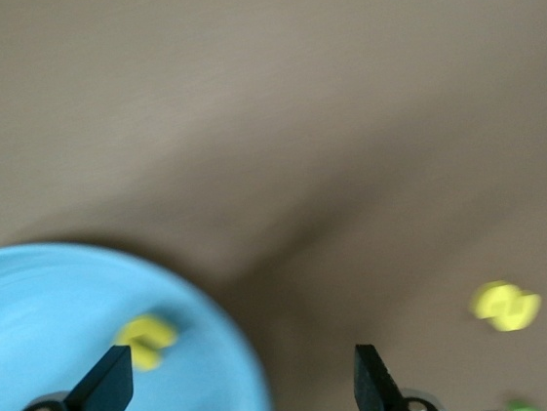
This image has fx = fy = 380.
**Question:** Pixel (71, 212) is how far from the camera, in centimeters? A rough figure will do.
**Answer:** 18 centimeters

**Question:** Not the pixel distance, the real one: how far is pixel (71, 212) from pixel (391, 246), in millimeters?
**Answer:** 168 millimeters

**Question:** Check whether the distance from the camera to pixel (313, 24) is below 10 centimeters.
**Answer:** no

